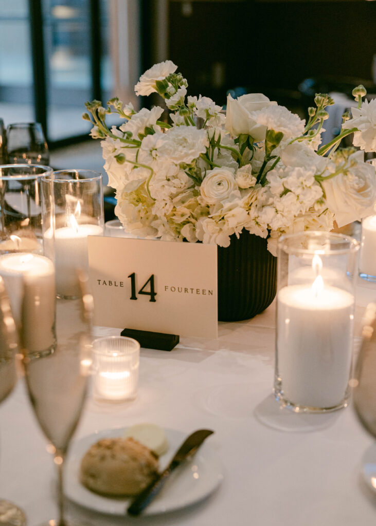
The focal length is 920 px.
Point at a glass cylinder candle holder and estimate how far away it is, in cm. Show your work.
Pixel: (315, 320)
Edges: (311, 411), (318, 233)
Size in pixels = sqrt((318 - 311)^2 + (411 - 233)^2) = 178 px
Actual size ≈ 20.5 cm
Depth = focal length * actual size / size in pixels = 920 * 20.5 / 178 = 106.0 cm
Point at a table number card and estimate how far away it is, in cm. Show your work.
Pixel: (154, 285)
Edges: (90, 269), (216, 300)
Size in pixels = sqrt((216 - 90)^2 + (300 - 269)^2) = 130 px
Actual size ≈ 17.5 cm
Depth = focal length * actual size / size in pixels = 920 * 17.5 / 130 = 123.8 cm
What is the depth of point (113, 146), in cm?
127.3
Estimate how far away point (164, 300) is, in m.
1.245
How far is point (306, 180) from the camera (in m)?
1.147
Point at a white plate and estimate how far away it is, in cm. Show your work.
Pixel: (175, 487)
Edges: (66, 478), (222, 475)
Size in pixels = sqrt((222 - 66)^2 + (478 - 475)^2) = 156 px
Actual size ≈ 15.3 cm
Depth = focal length * actual size / size in pixels = 920 * 15.3 / 156 = 90.2 cm
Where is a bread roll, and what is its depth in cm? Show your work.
Pixel: (118, 467)
Edges: (81, 469), (158, 464)
Size in pixels = sqrt((158 - 81)^2 + (469 - 464)^2) = 77 px
Actual size ≈ 7.4 cm
Depth = focal length * actual size / size in pixels = 920 * 7.4 / 77 = 88.4 cm
